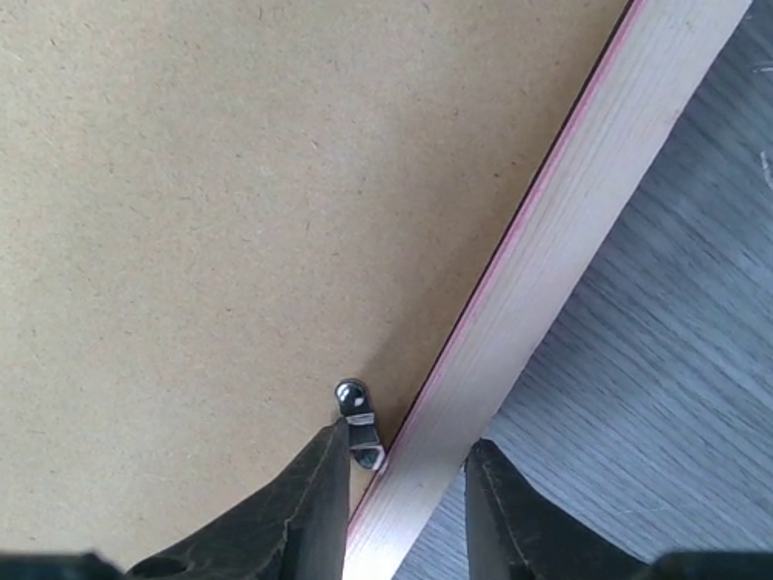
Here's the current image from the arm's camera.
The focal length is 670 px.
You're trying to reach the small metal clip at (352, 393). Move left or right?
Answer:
left
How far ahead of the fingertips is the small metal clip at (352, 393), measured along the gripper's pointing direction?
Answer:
8 millimeters
